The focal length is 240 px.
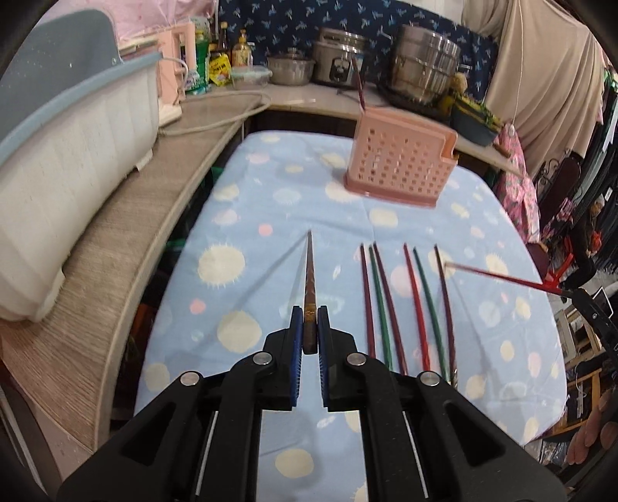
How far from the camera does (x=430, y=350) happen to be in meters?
0.241

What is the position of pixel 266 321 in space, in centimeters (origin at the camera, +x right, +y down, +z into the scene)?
(-4.7, 7.8, 24.8)

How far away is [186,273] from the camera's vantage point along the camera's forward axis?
27.1 centimetres

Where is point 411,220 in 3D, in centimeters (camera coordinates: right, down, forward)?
(17.4, -5.1, 37.7)

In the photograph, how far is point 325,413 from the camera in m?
0.192

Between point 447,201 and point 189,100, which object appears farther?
point 189,100

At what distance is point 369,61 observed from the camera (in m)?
0.905

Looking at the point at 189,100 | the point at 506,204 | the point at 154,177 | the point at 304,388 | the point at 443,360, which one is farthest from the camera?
the point at 506,204

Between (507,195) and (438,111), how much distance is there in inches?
19.29

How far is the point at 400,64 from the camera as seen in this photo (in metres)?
0.648

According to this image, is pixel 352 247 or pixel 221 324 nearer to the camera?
pixel 221 324

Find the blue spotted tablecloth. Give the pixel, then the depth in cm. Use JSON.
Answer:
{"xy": [270, 216], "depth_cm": 34.5}

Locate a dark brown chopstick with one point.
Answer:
[310,278]

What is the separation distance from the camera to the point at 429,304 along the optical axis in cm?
27.9

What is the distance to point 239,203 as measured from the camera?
14.03 inches

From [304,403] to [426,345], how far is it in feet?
0.507

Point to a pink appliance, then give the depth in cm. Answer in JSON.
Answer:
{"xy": [176, 73], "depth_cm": 43.0}

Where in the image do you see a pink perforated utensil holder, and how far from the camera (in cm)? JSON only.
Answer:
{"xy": [400, 162], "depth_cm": 34.9}

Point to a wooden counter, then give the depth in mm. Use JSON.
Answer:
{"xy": [116, 247], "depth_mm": 202}

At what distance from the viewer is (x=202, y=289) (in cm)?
26.1

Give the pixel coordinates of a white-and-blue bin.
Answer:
[70,147]

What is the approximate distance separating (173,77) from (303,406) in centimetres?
75.0

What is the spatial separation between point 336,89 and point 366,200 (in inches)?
26.72
